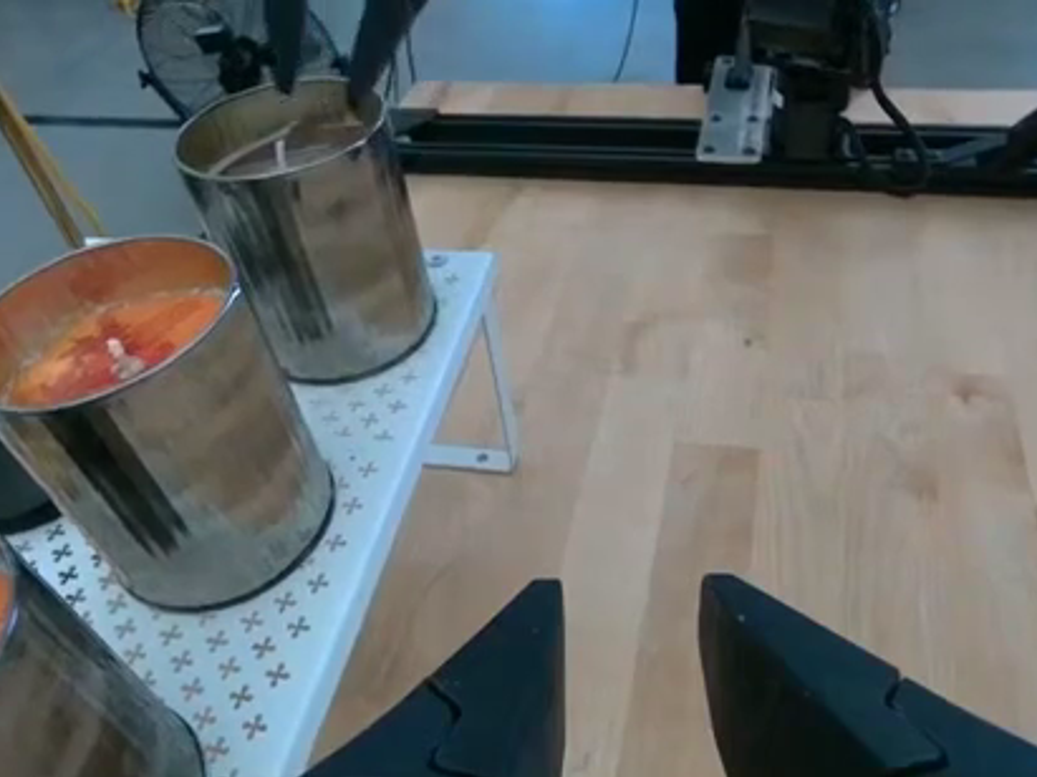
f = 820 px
Cutting a strip off one side of this photo to lose the round candle jar near (336, 314) but keep the metal candle jar near (170, 452), which side should I cut, right or left?
right

Would it be false to say the metal candle jar near (170, 452) is to the right of the round candle jar near (336, 314) from the camera's view?
yes

If the picture were flipped upside down, would the metal candle jar near (170, 452) be below the round candle jar near (336, 314)?
no

